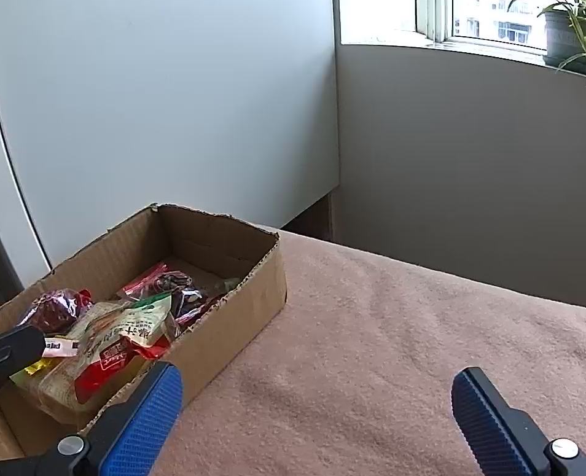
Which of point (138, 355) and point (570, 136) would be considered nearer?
point (138, 355)

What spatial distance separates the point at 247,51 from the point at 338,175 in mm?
390

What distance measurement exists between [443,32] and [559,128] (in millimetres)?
872

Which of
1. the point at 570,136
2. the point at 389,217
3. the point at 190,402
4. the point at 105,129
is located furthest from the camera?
the point at 389,217

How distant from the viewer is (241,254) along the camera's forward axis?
327 mm

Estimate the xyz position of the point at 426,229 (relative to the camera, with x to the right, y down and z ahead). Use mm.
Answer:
(283, -21, 770)

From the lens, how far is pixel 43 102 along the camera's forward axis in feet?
0.995

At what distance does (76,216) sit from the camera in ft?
1.221

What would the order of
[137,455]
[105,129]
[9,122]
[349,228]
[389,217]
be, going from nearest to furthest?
1. [137,455]
2. [9,122]
3. [105,129]
4. [389,217]
5. [349,228]

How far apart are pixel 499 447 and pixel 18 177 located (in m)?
0.414

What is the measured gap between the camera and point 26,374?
0.206 metres

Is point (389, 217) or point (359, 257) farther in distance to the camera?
point (389, 217)

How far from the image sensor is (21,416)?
22.0 centimetres

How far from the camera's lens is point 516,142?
1.898 feet

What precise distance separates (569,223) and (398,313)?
520mm

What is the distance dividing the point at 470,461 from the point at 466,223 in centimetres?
60.6

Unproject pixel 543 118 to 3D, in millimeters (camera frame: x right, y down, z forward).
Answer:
(428, -218, 529)

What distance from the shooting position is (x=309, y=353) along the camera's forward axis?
270 millimetres

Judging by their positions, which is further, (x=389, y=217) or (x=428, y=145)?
(x=389, y=217)

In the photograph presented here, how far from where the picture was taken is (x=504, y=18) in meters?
1.042

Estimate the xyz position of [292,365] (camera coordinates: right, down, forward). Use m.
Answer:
(-0.001, 0.092, 0.262)

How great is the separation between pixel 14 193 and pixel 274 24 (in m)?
0.459

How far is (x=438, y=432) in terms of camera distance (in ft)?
0.655
